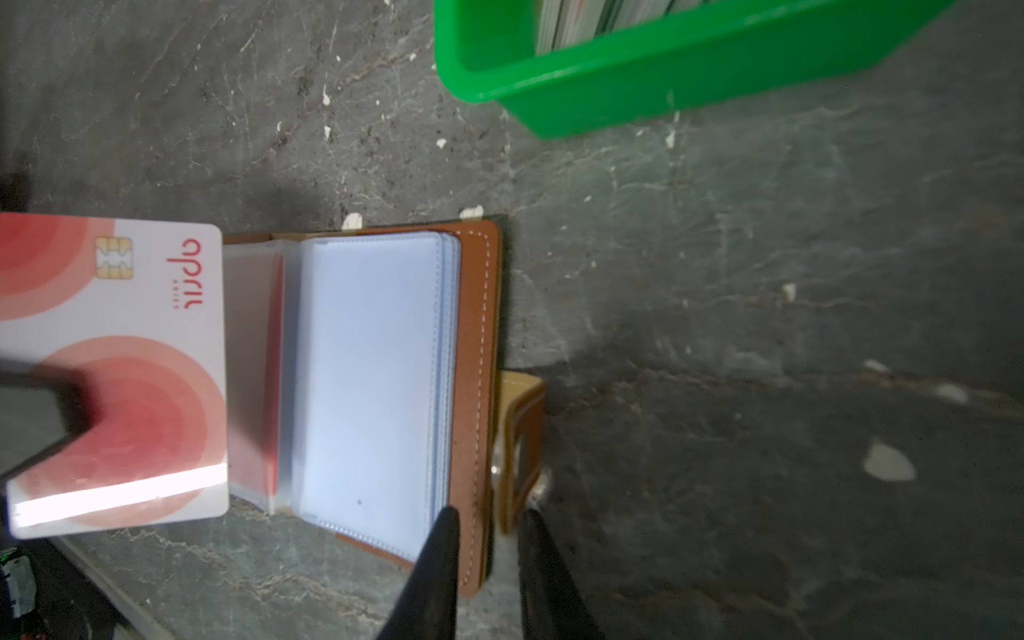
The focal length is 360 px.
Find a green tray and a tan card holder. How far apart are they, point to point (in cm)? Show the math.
Green tray: at (664, 77), depth ≈ 7.5 cm
Tan card holder: at (476, 359), depth ≈ 10.4 cm
Gap in the image plane ≈ 7.1 cm
Depth gap = 10.4 − 7.5 = 2.9 cm
Total distance = √(gap in the image plane² + depth gap²) = √(7.1² + 2.9²) = 7.7 cm
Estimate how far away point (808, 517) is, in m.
0.078
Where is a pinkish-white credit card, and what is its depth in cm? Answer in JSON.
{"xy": [123, 359], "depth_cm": 10.4}
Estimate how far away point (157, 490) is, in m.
0.109
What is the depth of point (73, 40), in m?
0.249
